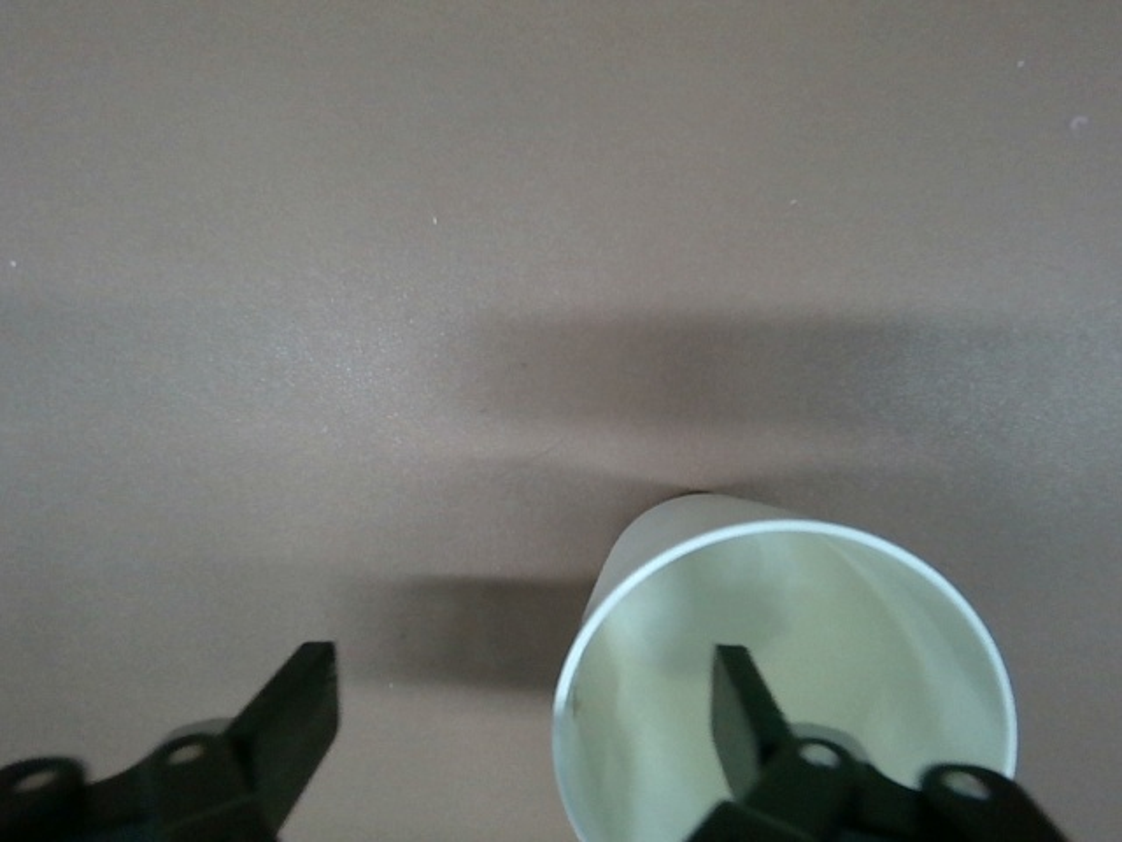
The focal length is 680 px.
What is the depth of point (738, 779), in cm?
12.6
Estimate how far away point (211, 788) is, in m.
0.099
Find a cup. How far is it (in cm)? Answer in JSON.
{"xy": [870, 649], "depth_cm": 17.1}
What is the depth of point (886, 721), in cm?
15.9
